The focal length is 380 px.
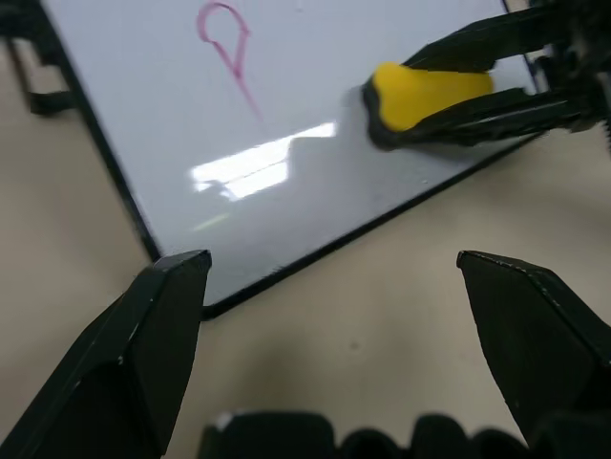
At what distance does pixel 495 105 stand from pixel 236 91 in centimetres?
11.6

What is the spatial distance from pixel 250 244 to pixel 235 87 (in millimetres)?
69

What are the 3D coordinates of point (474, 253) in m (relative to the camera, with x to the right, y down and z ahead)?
(0.045, 0.006, 0.100)

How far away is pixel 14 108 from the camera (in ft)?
0.53

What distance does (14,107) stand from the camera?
0.16 m

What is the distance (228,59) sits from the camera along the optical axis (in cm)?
16.3

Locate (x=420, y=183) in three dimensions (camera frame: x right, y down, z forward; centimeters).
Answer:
(6.4, -2.7, 20.9)

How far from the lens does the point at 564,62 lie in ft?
0.55

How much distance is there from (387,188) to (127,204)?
0.12m

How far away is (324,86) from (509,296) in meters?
0.14

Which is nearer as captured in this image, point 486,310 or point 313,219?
point 486,310

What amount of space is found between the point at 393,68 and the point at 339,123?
0.126ft

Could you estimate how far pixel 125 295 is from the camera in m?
0.07

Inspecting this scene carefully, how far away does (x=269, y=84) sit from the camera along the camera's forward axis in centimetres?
17.2

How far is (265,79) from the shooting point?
0.562ft

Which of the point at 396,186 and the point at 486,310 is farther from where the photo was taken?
the point at 396,186

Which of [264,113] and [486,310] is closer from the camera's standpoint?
[486,310]

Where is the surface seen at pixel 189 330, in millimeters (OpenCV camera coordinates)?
(-26, 23, 86)

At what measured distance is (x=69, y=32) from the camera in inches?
5.20

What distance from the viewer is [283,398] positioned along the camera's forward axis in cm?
14.8

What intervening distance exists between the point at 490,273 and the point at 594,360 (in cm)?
3.2
